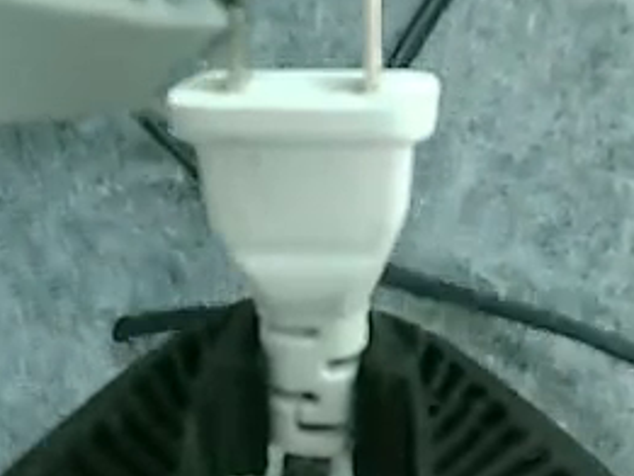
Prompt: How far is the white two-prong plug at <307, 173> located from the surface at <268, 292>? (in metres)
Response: About 0.014 metres apart.

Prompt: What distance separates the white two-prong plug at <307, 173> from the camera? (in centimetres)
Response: It's about 9.5 centimetres away.

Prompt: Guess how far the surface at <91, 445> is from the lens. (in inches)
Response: Maybe 4.0 inches.

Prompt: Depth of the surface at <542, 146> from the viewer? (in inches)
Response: The depth is 8.4 inches.

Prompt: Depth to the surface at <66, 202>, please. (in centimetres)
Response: 21.3 centimetres or so.

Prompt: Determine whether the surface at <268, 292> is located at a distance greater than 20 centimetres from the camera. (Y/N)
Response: N

